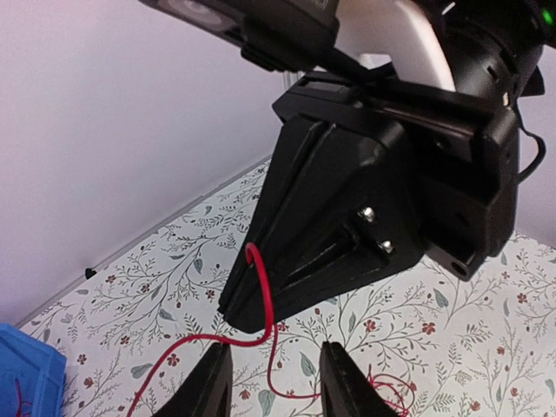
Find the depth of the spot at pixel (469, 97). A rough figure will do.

It's roughly 6 centimeters from the lens.

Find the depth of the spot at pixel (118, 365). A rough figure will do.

It's roughly 31 centimeters from the lens.

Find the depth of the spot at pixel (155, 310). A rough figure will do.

It's roughly 37 centimeters from the lens.

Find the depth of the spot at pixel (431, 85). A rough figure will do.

It's roughly 8 centimeters from the lens.

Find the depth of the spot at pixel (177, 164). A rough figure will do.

It's roughly 53 centimeters from the lens.

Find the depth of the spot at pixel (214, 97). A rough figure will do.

It's roughly 54 centimeters from the lens.

